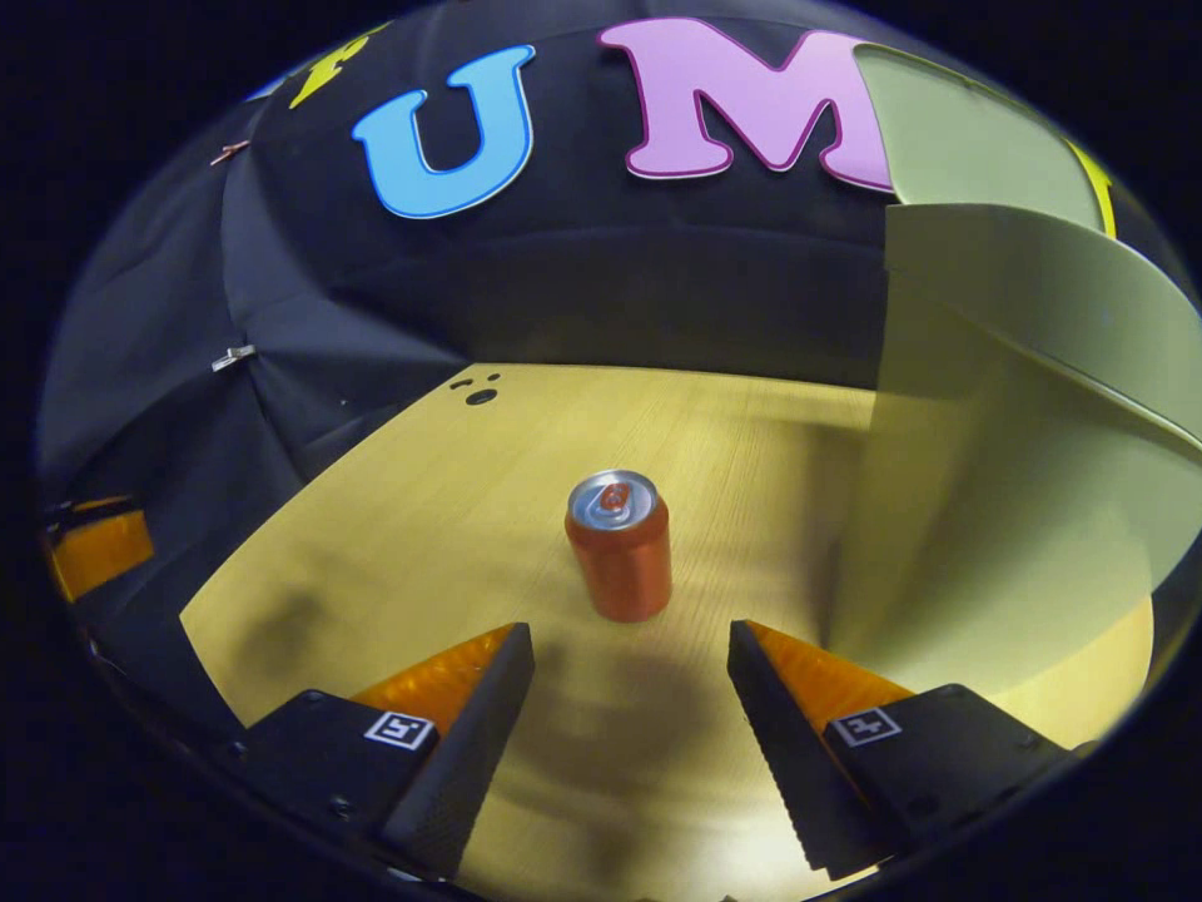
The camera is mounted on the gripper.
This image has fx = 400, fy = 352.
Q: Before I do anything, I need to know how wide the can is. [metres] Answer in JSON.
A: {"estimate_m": 0.06}
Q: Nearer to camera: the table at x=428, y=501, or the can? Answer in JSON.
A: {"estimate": "can"}
